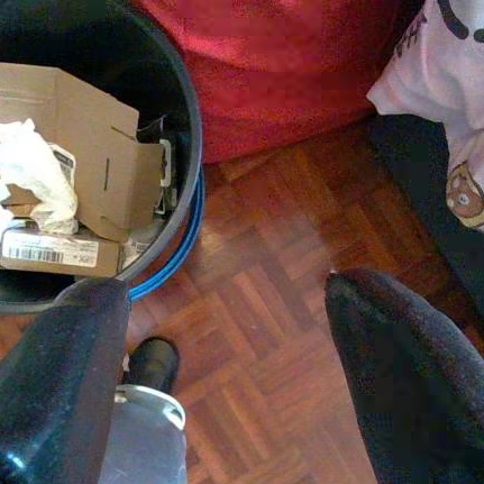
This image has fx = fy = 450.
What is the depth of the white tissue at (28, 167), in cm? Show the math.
Real size ≈ 13.2 cm
Opposite edges: (2, 123), (68, 234)
Size in pixels = √((68 − 2)² + (234 − 123)²) = 129 px
Distance from the camera = focal length × real size / size in pixels = 450 × 13.2 / 129 = 46.0 cm
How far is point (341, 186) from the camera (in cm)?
66.1
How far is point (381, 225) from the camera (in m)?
0.664
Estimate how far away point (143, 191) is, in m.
0.475
